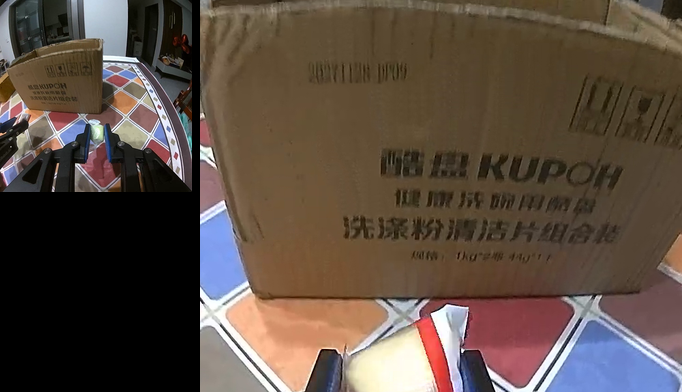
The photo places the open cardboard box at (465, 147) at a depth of 15.7 cm.
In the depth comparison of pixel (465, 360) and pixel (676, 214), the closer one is pixel (465, 360).
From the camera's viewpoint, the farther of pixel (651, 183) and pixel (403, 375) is pixel (651, 183).
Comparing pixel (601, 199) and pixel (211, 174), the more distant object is pixel (211, 174).
